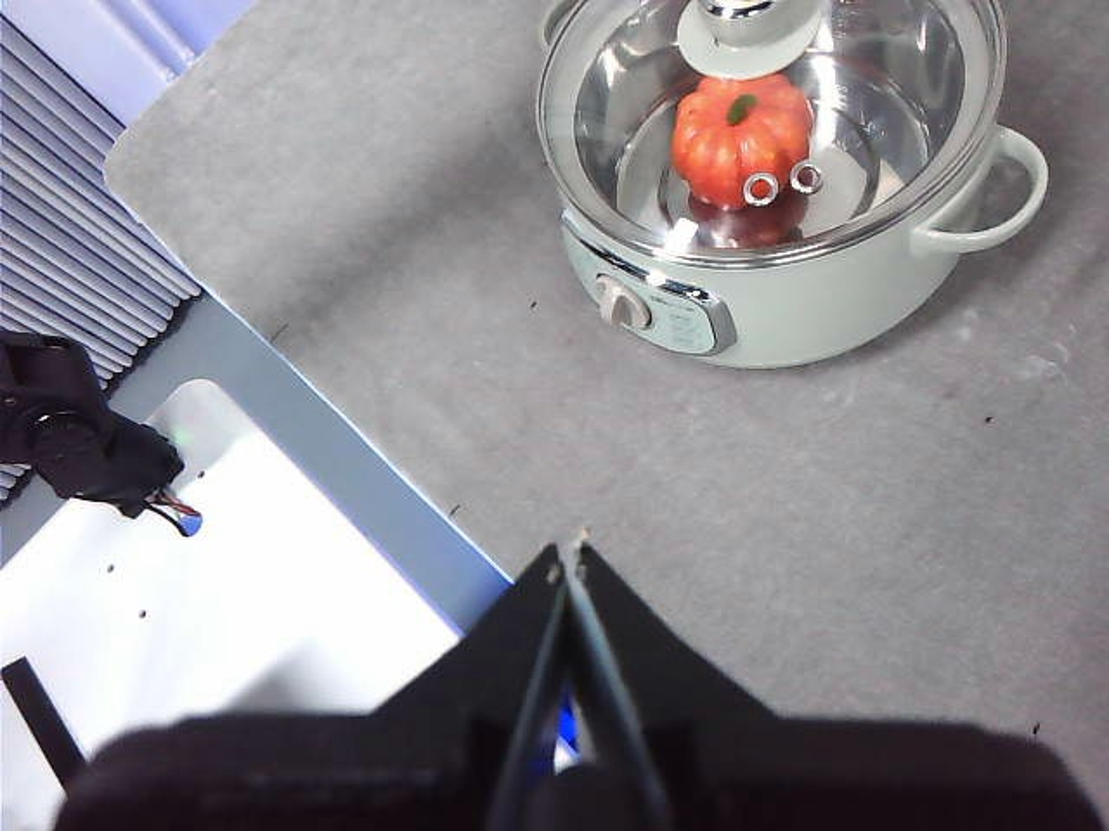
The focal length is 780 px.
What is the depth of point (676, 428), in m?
0.50
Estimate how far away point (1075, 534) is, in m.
0.41
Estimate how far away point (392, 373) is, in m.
0.57
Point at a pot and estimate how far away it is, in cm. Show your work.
Pixel: (815, 286)
Endpoints: (557, 185), (1049, 185)
Span in pixels = 1049 - 557 = 492 px
Physical span: about 24.1 cm
Depth = focal length * physical span / span in pixels = 780 * 24.1 / 492 = 38.2 cm
